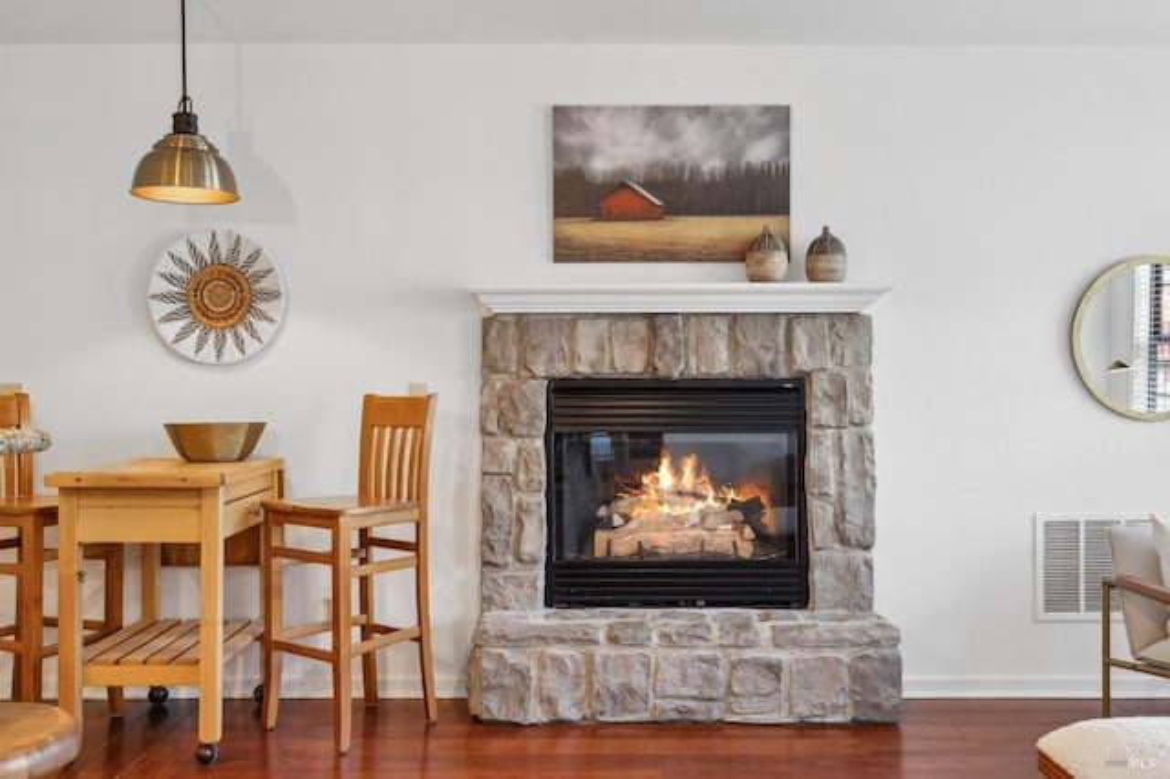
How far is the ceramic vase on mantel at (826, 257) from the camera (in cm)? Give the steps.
Edge pixels: (826, 225), (826, 282)
Physical size: about 20.6 cm
Size in the image = 282 - 225 = 57 px
Focal length: about 960 px
Depth = focal length * physical size / size in the image = 960 * 20.6 / 57 = 346.9 cm
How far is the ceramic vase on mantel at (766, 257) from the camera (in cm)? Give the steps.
Edge pixels: (766, 225), (766, 282)
Physical size: about 20.6 cm
Size in the image = 282 - 225 = 57 px
Depth = focal length * physical size / size in the image = 960 * 20.6 / 57 = 346.9 cm
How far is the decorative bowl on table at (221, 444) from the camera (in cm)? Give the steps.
Edge pixels: (164, 428), (265, 428)
Physical size: about 34.7 cm
Size in the image = 265 - 164 = 101 px
Depth = focal length * physical size / size in the image = 960 * 34.7 / 101 = 329.8 cm
